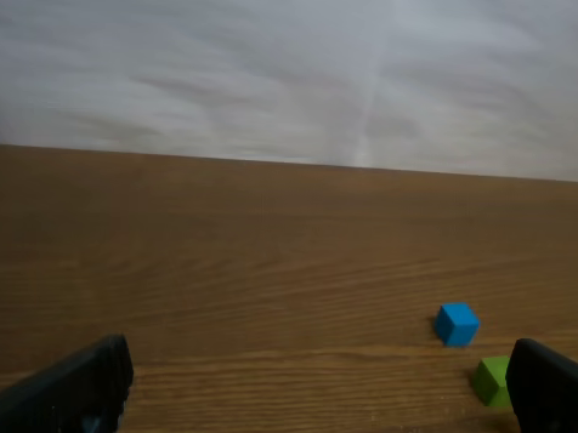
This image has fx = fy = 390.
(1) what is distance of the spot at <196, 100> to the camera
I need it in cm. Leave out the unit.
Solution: 58.1
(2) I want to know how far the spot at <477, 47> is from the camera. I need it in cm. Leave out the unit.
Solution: 59.7
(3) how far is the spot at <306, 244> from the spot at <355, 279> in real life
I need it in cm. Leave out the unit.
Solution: 7.5
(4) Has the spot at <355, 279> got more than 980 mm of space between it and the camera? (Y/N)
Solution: N
